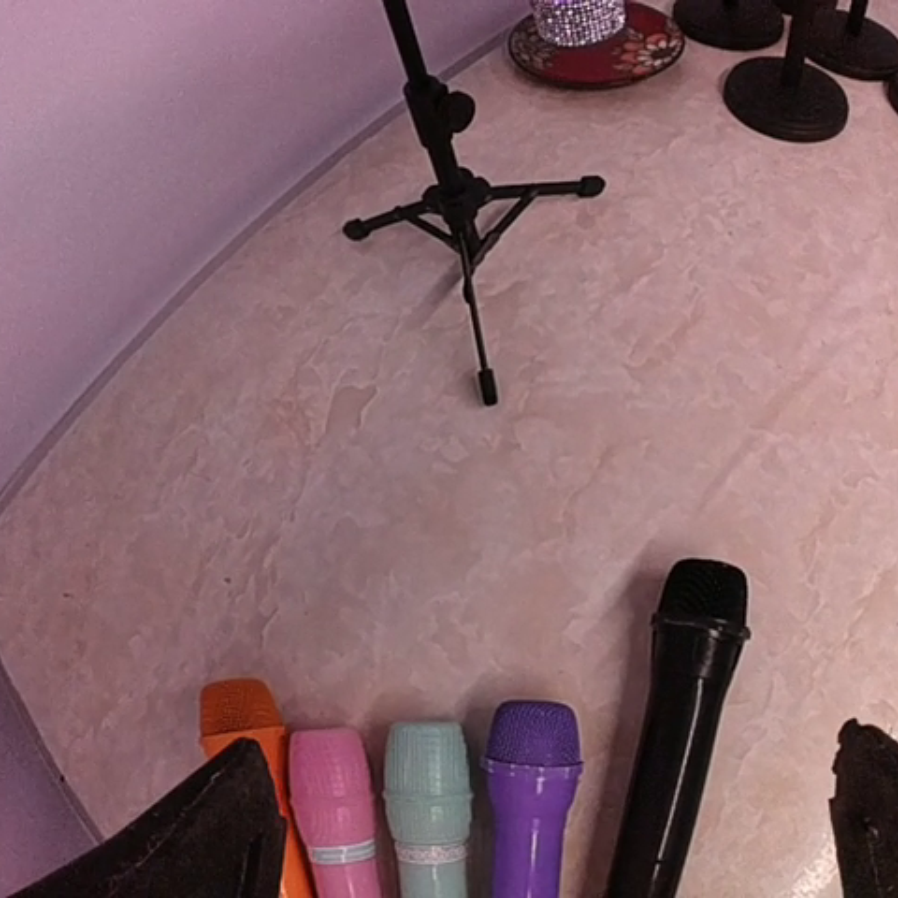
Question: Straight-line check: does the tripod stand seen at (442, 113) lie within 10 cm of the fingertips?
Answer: No.

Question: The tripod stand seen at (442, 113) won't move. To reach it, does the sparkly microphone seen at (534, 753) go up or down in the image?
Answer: Up.

